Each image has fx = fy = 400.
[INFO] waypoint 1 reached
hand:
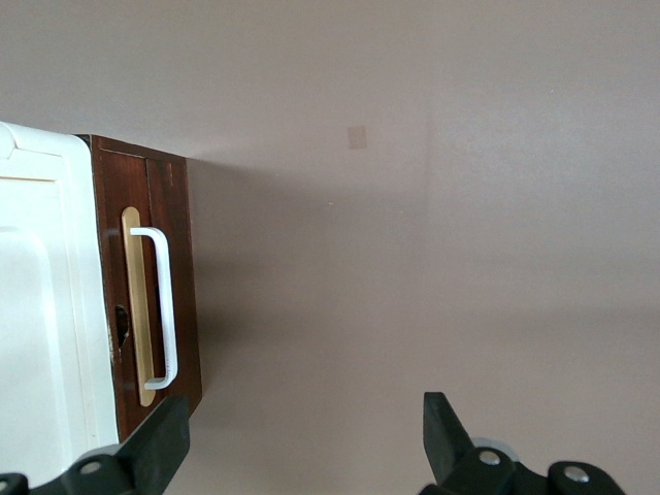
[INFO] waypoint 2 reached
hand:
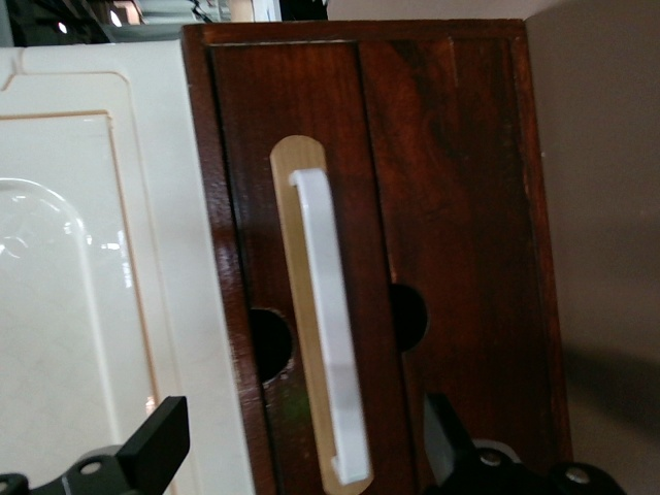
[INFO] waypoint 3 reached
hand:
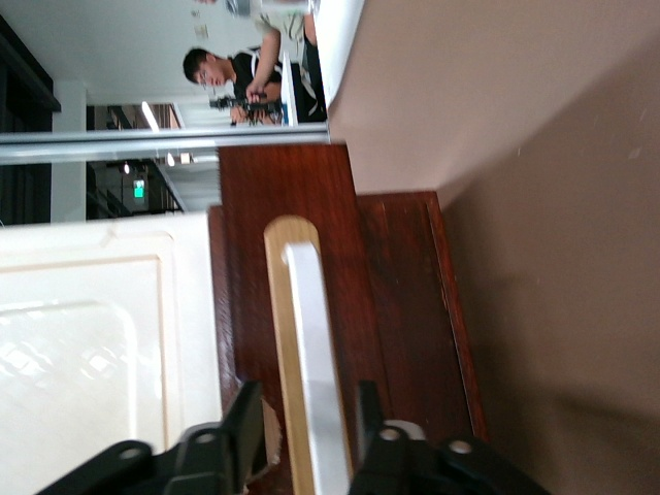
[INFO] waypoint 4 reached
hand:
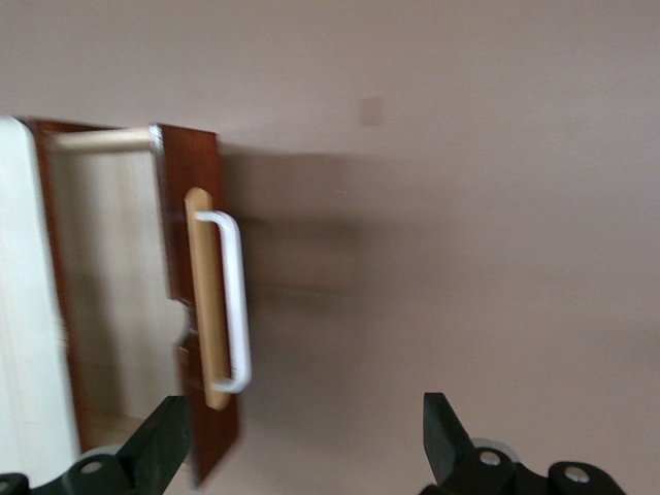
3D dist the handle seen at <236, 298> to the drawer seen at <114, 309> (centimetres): 15
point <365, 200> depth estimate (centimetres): 44
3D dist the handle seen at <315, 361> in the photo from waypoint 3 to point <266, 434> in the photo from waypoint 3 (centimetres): 5
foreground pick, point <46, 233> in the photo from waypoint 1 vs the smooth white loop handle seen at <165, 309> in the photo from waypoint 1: point <46, 233> in the photo from waypoint 1
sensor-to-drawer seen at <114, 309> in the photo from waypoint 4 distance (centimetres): 41
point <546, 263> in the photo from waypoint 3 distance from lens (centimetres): 23
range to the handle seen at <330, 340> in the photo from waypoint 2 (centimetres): 19
